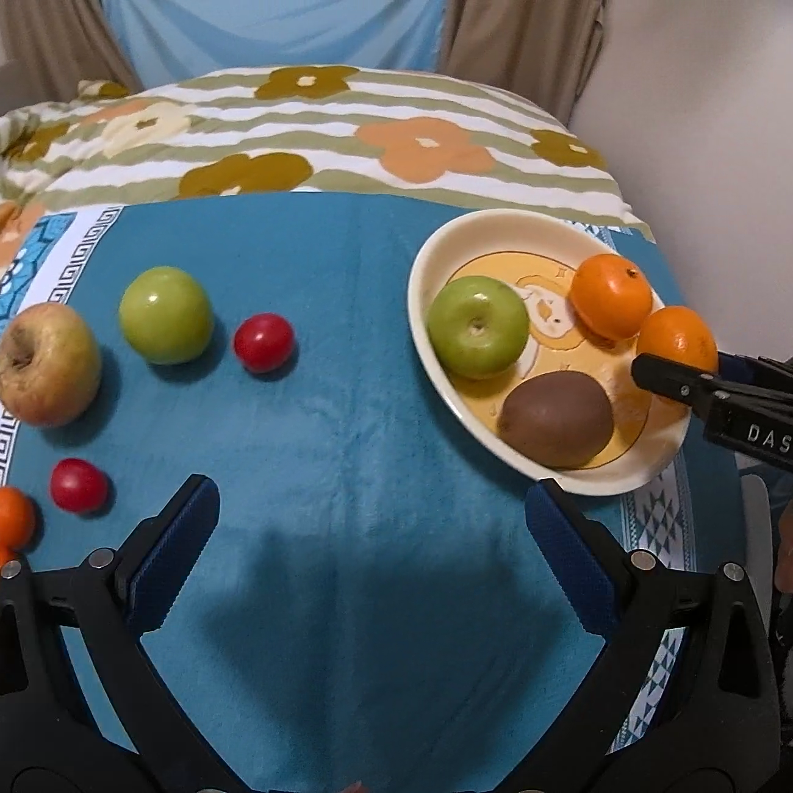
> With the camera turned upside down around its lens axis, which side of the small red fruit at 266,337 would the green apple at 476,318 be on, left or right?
left
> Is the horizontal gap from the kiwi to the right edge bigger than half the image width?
no
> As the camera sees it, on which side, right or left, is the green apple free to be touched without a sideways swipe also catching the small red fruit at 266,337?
right
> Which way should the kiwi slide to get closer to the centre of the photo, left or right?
left
